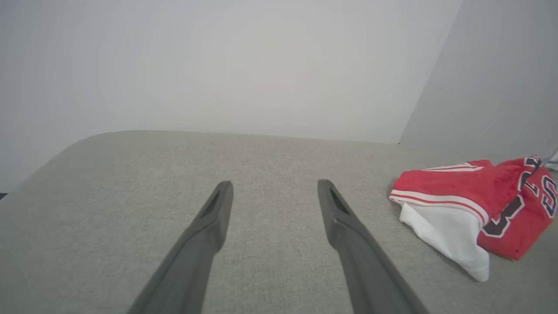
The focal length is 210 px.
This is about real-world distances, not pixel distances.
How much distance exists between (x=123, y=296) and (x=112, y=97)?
506mm

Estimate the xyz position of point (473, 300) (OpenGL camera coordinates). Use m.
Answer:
(0.199, -0.152, -0.203)

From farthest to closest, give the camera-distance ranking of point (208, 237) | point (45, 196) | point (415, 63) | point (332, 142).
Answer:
point (415, 63) → point (332, 142) → point (45, 196) → point (208, 237)

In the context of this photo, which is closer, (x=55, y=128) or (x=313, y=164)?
(x=313, y=164)

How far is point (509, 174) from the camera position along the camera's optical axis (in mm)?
241

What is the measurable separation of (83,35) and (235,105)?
1.182 ft

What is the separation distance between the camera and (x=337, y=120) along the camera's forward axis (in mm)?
649

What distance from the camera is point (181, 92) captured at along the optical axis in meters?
0.538

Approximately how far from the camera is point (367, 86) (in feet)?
2.014

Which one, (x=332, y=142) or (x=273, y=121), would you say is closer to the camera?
(x=332, y=142)

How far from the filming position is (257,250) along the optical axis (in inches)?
8.71

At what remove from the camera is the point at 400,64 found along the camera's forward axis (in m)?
0.600

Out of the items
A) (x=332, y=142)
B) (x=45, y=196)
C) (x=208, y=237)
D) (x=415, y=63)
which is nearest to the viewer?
(x=208, y=237)

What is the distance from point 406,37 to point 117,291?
75.7 centimetres

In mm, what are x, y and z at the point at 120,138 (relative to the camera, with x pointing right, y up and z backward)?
(-298, 25, -402)

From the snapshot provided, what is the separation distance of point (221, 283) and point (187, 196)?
120 mm

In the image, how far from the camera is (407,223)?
0.266m

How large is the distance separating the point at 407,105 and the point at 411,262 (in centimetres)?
57.7

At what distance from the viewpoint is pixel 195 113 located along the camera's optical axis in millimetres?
569

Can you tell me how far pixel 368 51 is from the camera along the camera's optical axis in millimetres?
568

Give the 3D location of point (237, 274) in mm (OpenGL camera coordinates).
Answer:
(-37, -117, -201)

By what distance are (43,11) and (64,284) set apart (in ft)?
1.809

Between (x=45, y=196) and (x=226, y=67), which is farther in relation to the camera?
(x=226, y=67)
